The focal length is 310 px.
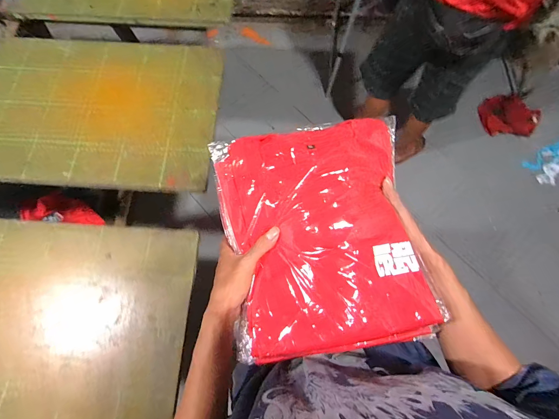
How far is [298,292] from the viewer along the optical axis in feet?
1.291

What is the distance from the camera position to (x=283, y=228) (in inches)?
16.62

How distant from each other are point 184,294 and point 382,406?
423 mm

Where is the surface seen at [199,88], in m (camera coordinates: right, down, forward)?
(-0.193, -0.293, 0.732)

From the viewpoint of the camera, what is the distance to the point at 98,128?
699 millimetres

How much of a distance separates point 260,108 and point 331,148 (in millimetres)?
1442

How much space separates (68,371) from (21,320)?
135 millimetres

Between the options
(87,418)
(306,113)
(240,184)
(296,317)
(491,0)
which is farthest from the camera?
(306,113)

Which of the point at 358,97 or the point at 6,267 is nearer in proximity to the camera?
the point at 6,267

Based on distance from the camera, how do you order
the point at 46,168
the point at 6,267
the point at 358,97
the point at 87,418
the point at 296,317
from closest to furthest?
1. the point at 296,317
2. the point at 87,418
3. the point at 6,267
4. the point at 46,168
5. the point at 358,97

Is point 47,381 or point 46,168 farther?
point 46,168

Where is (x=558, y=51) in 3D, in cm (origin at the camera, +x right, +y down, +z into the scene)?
(157.7, -89.5, 182.0)

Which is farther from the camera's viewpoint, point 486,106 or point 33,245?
point 486,106

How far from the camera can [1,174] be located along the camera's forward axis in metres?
0.644

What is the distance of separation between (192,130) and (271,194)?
377 mm

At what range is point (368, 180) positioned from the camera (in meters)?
0.425

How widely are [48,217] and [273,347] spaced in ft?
4.016

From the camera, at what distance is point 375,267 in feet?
1.301

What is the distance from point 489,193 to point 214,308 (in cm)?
192.3

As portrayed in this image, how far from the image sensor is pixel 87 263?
1.968 ft

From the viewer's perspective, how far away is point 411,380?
0.302 m

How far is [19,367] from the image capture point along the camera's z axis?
0.534 meters

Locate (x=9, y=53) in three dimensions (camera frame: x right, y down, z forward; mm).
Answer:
(-730, -423, 794)
